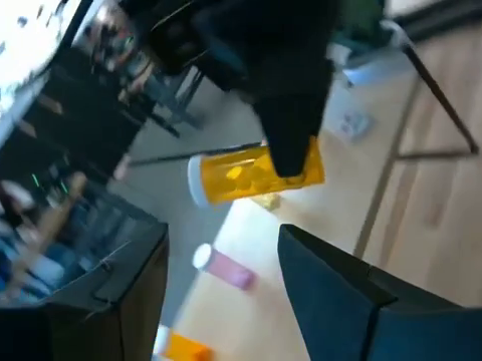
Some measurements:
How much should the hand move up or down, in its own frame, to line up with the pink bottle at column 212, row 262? Down 0.122 meters
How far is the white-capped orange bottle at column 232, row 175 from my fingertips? Approximately 0.063 meters
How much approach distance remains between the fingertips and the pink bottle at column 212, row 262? Approximately 0.170 meters
